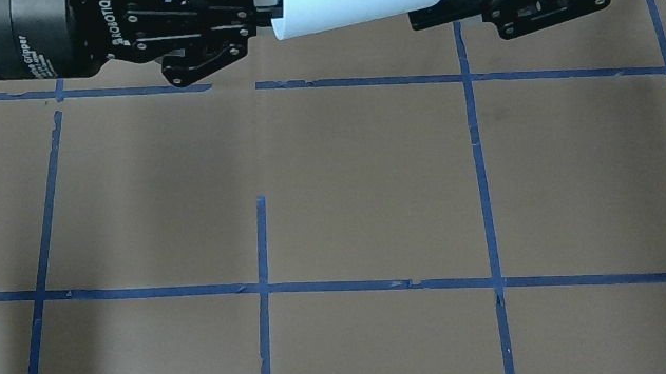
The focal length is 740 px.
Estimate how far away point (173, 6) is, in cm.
38.5
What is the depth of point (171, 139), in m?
0.86
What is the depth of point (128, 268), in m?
0.80
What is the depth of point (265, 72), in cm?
89.5
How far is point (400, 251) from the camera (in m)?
0.80
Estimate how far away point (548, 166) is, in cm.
82.7
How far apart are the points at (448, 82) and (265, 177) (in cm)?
24.5
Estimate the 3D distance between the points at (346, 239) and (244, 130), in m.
0.17
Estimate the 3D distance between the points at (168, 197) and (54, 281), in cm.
15.2
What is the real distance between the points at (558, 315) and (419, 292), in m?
0.14
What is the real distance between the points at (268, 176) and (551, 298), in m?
0.32
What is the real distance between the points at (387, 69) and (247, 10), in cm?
52.0
